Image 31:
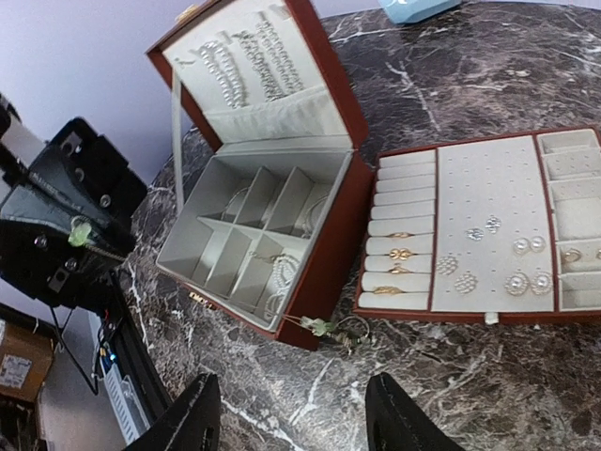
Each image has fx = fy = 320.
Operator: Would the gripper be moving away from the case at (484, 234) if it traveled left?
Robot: yes
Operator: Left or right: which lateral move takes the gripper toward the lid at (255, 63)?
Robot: left
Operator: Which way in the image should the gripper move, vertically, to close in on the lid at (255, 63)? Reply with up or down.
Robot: up
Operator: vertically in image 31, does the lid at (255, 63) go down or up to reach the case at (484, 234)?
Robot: down
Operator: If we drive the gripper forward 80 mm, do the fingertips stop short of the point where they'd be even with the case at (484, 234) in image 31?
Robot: yes
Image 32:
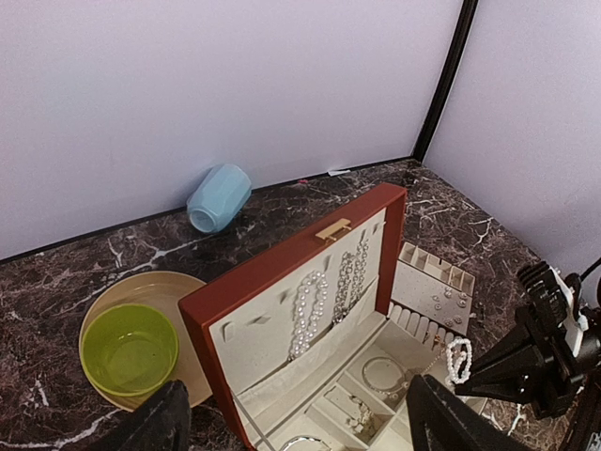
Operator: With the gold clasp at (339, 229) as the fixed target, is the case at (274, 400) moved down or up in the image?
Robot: up
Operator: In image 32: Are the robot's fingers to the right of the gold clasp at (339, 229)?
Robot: no
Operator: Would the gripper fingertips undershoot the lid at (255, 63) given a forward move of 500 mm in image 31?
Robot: no
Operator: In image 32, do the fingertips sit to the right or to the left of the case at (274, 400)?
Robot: right
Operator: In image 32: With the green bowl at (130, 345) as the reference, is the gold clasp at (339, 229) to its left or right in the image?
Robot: right
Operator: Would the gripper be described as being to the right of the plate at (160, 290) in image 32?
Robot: yes
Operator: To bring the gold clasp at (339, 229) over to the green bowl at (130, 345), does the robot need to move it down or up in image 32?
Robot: down
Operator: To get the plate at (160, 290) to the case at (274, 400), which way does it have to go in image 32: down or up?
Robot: down
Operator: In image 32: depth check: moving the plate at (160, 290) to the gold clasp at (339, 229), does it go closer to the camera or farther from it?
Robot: closer
